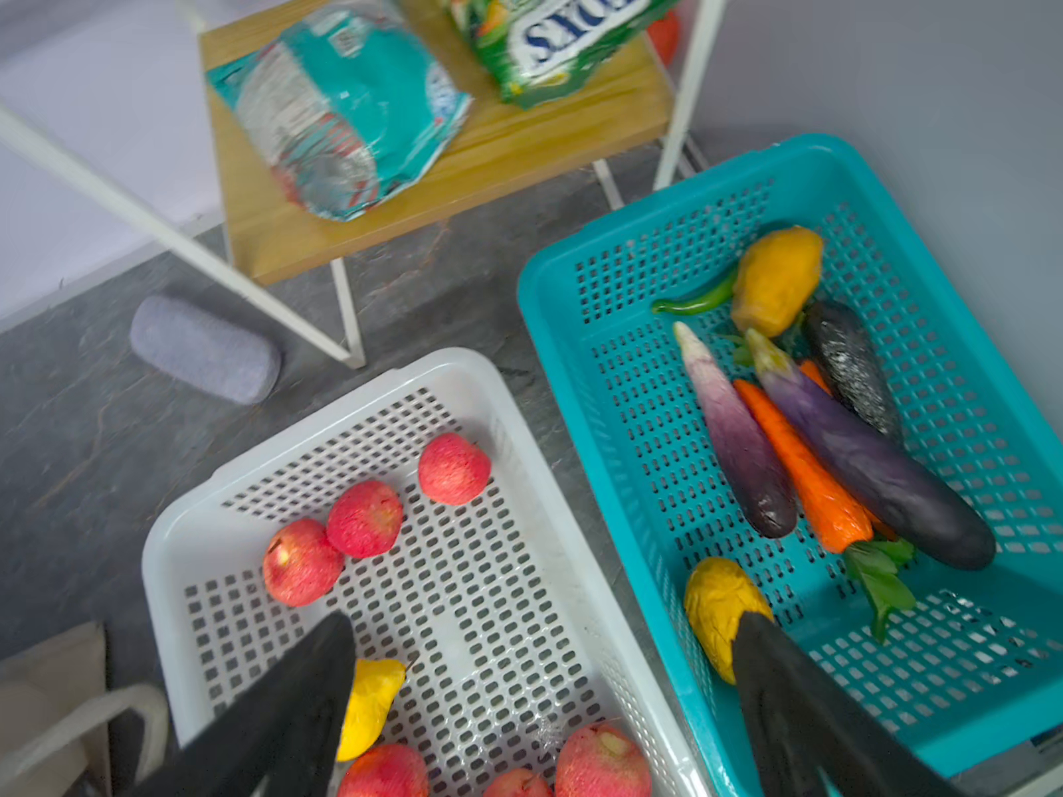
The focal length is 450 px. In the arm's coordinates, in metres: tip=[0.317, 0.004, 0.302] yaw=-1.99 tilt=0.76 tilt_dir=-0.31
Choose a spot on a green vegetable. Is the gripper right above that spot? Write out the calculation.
Green vegetable: at (715, 297)
Where the gripper would land: (572, 564)
Offset right in the picture ~ 0.127 m
Offset up in the picture ~ 0.199 m
Picture right, in the arm's axes = (cos(yaw), sin(yaw)) = (cos(-1.99), sin(-1.99)) = (-0.407, -0.913)
Picture up, in the arm's axes = (-sin(yaw), cos(yaw)) = (0.913, -0.407)
Move = offset right * picture right + offset up * picture up = 0.127 * (-0.407, -0.913) + 0.199 * (0.913, -0.407) = (0.130, -0.197) m
Target = tip + move = (0.317, 0.004) + (0.130, -0.197) = (0.447, -0.193) m
Length of the move = sqrt(0.130**2 + (-0.197)**2) = 0.236 m
Lined up (within 0.02 m)? 0.236 >= 0.02, so no
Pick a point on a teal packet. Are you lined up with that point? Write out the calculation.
Teal packet: at (347, 106)
Where the gripper would land: (572, 564)
Offset right in the picture ~ -0.118 m
Offset up in the picture ~ 0.238 m
Picture right, in the arm's axes = (cos(yaw), sin(yaw)) = (cos(-1.99), sin(-1.99)) = (-0.407, -0.913)
Picture up, in the arm's axes = (-sin(yaw), cos(yaw)) = (0.913, -0.407)
Move = offset right * picture right + offset up * picture up = -0.118 * (-0.407, -0.913) + 0.238 * (0.913, -0.407) = (0.265, 0.011) m
Target = tip + move = (0.317, 0.004) + (0.265, 0.011) = (0.582, 0.015) m
Length of the move = sqrt(0.265**2 + 0.011**2) = 0.265 m
Lined up (within 0.02 m)? 0.265 >= 0.02, so no
